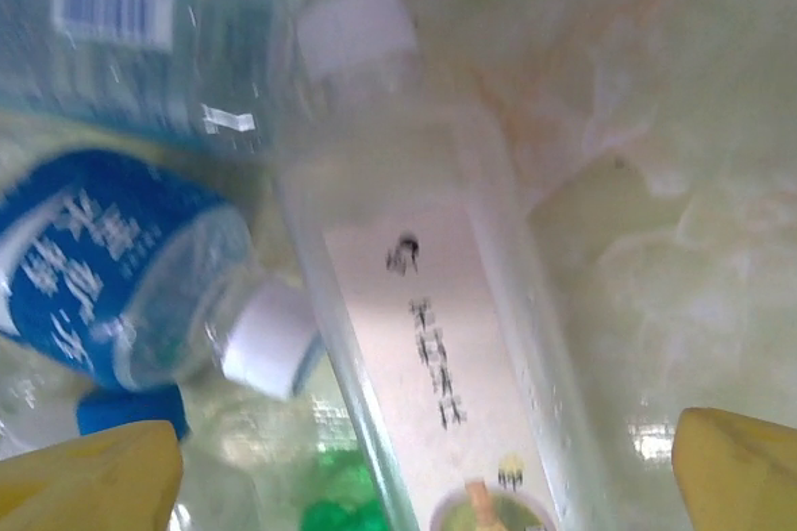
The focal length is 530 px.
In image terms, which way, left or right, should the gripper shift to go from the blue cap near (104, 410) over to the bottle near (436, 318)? right
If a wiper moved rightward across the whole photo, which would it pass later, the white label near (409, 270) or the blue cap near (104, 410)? the white label
